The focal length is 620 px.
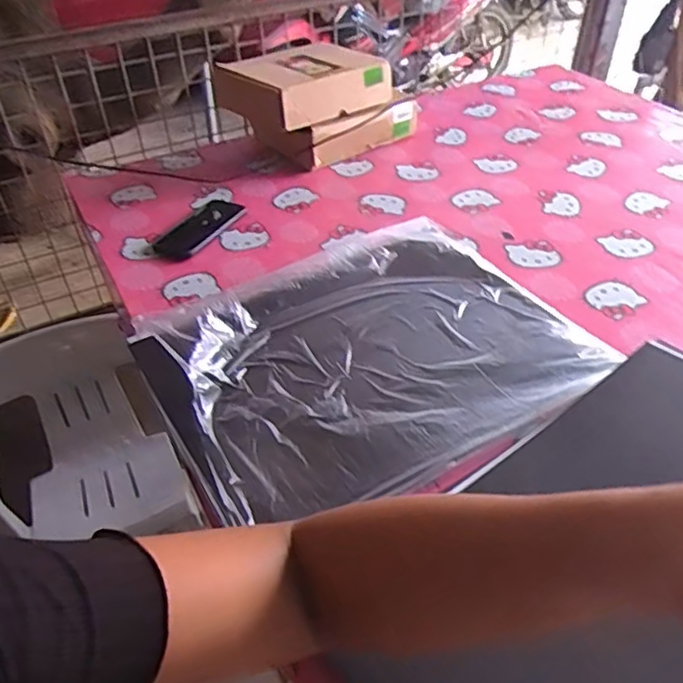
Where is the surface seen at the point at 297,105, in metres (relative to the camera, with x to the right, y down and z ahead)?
(-0.076, -0.411, 1.087)

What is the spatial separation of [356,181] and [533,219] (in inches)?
13.00

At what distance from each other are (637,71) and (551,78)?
473 mm

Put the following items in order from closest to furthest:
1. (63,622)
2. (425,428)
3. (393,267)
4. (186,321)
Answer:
1. (63,622)
2. (425,428)
3. (186,321)
4. (393,267)

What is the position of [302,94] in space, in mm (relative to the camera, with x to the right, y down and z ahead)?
(-69, -435, 1094)

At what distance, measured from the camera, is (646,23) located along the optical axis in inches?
68.18

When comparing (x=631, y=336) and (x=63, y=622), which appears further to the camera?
(x=631, y=336)

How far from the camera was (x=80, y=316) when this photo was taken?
139.6cm

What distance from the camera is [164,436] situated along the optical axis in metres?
1.454

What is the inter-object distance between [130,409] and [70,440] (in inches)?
6.18

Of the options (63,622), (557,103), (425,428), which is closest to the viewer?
(63,622)

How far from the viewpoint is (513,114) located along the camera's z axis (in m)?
1.385

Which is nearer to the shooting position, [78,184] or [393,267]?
[393,267]

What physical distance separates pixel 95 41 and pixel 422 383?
87.9 centimetres

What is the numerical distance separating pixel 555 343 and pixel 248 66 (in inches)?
31.87

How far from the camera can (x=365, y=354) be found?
80.3 centimetres

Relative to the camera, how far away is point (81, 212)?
46.99 inches

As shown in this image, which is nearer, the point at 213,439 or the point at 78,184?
the point at 213,439

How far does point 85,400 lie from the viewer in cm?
141.6

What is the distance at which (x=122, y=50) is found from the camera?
3.796ft

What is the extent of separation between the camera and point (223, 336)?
80.8 centimetres

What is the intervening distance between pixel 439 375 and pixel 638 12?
1.464 m

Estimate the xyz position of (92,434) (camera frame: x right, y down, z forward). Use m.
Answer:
(-0.579, 0.216, 1.448)
